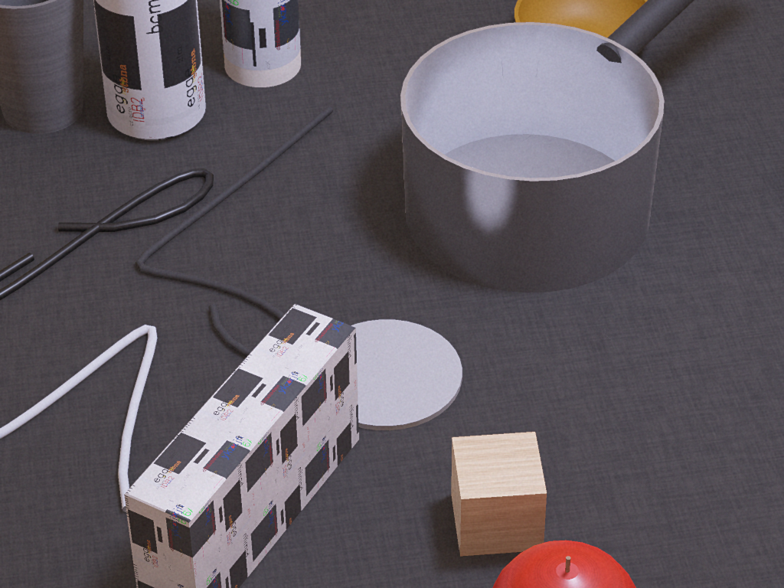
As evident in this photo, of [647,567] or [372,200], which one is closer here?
[647,567]

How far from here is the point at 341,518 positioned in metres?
1.26

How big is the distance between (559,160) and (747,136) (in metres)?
0.14

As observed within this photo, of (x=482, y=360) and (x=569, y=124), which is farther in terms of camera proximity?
(x=569, y=124)

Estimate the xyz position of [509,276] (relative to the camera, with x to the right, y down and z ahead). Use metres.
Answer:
(0.076, -0.011, 1.395)

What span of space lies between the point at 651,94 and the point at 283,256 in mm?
264

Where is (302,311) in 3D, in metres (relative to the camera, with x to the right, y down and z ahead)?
(-0.052, 0.010, 1.253)

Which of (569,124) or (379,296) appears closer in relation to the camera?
(379,296)

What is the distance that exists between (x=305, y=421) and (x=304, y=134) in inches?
13.87

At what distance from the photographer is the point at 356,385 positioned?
1.27 metres

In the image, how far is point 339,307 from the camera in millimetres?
1394

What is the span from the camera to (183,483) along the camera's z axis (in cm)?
115.3

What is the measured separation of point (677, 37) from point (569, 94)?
0.16 metres

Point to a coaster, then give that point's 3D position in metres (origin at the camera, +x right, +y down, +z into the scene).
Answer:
[403,374], at (0.007, 0.050, 1.342)

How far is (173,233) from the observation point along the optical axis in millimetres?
1443

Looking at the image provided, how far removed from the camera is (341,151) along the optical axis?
1.51 meters

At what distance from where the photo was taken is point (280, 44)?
1551 millimetres

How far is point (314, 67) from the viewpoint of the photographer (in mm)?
1588
